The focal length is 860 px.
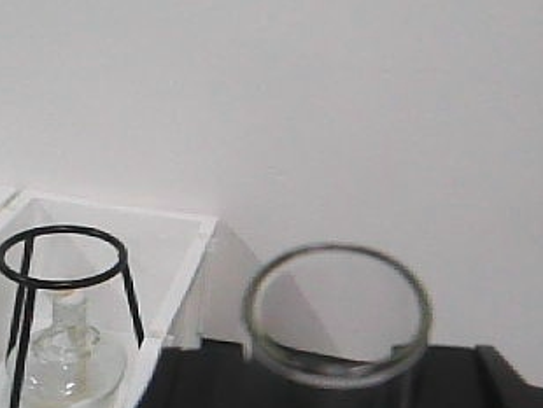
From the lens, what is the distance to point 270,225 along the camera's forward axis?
0.684 m

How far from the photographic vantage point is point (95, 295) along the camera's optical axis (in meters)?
0.590

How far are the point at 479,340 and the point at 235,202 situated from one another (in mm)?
228

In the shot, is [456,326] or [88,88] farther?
[456,326]

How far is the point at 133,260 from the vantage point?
2.212 feet

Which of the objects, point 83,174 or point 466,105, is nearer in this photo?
point 466,105

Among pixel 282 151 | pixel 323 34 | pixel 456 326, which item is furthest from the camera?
pixel 456 326

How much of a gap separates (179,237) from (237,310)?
0.089 meters

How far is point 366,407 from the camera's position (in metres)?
0.093

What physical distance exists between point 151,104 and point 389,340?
57.1cm

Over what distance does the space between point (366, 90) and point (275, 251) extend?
0.500 ft

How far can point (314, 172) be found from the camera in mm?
662

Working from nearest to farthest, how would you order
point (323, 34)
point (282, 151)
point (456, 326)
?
point (323, 34), point (282, 151), point (456, 326)

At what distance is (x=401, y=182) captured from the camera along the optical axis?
2.156ft

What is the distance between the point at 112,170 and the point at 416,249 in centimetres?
24.4

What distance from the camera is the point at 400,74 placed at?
0.623 m

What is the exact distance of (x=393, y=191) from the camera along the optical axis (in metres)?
0.661

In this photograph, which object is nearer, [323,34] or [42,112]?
[323,34]

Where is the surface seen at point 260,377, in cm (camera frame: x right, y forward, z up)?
(-0.1, 9.9, -2.0)

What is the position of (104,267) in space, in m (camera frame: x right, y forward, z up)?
(-0.114, 0.606, -0.043)

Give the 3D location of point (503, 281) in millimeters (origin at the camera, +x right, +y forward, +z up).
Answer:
(183, 679, -61)

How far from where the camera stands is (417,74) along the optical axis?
2.039ft

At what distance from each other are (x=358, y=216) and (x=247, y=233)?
0.089m
